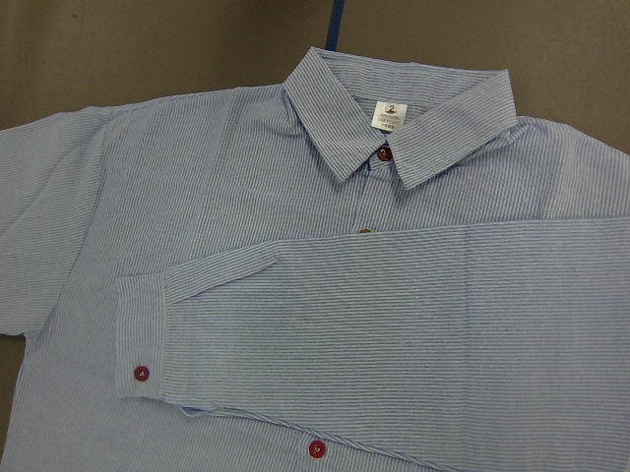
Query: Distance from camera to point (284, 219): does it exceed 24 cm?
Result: Yes
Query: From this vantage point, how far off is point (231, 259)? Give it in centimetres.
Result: 38.5 cm
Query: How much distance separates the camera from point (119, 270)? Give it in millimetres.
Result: 408 mm
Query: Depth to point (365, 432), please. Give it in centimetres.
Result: 34.1 cm
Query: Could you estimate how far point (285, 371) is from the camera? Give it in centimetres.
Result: 36.2 cm
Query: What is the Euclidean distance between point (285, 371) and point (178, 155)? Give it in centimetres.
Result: 21.4 cm
